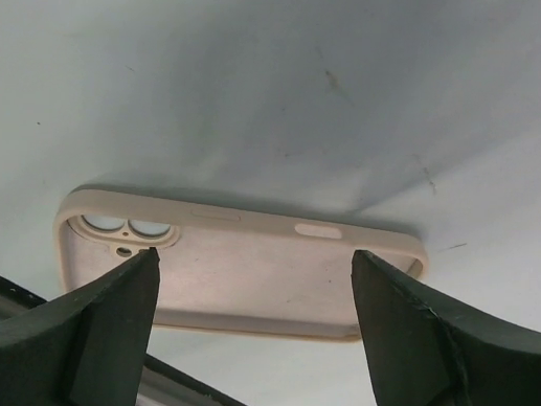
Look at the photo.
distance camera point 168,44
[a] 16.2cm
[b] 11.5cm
b
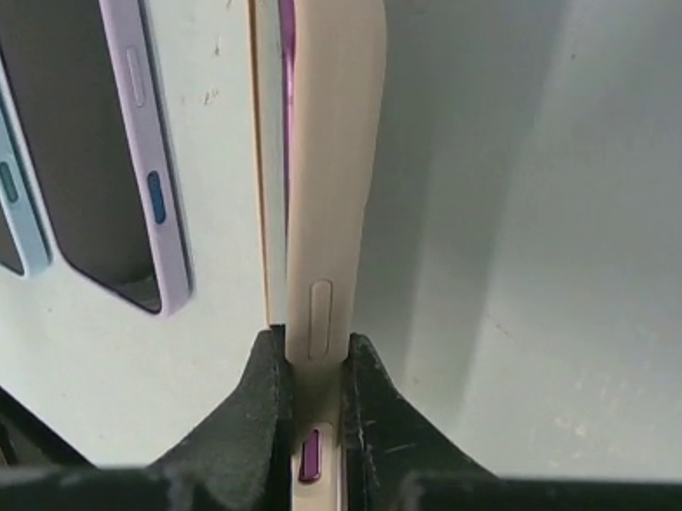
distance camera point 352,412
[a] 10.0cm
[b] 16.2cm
a
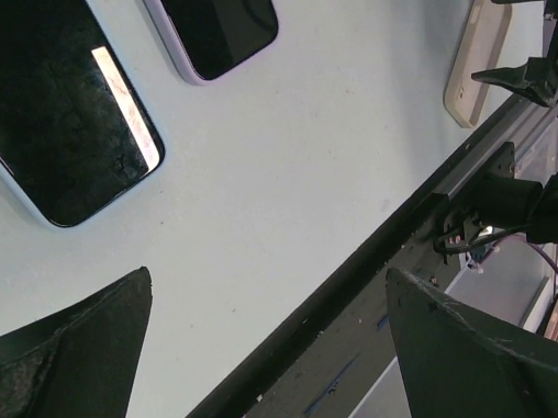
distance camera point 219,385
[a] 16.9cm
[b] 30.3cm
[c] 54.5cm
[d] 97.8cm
b
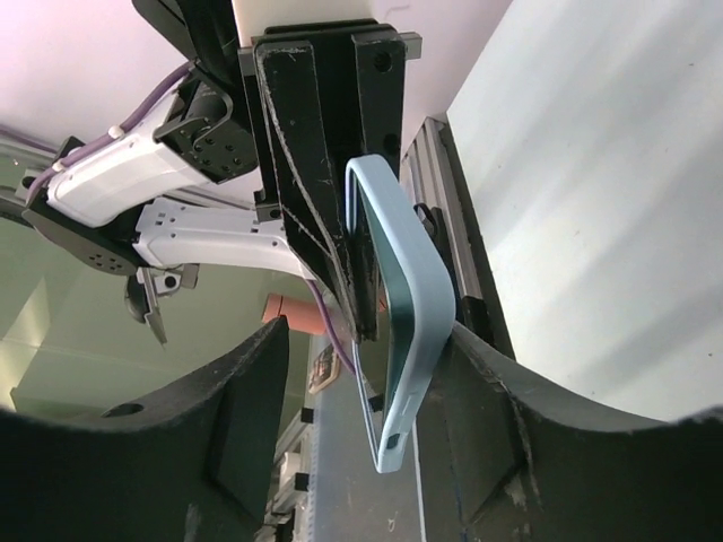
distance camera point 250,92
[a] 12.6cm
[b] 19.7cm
b
